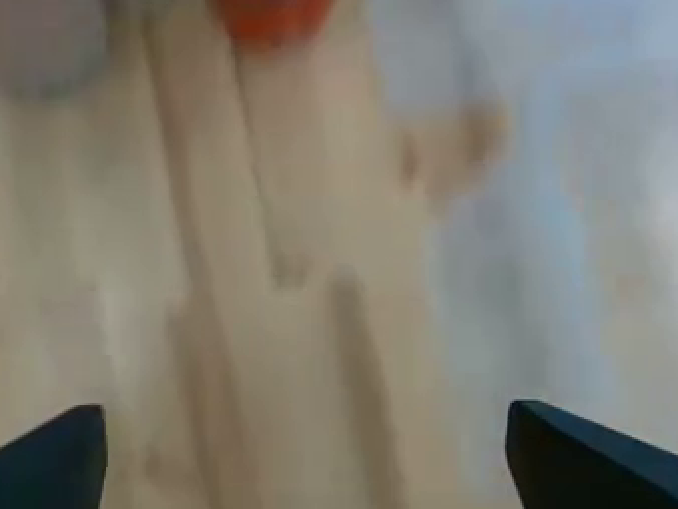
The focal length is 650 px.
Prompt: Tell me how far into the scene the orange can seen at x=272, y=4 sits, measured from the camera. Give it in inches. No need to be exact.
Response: 11

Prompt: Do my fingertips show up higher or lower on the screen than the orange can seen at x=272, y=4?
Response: lower

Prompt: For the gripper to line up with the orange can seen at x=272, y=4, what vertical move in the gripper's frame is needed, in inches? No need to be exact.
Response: up 4

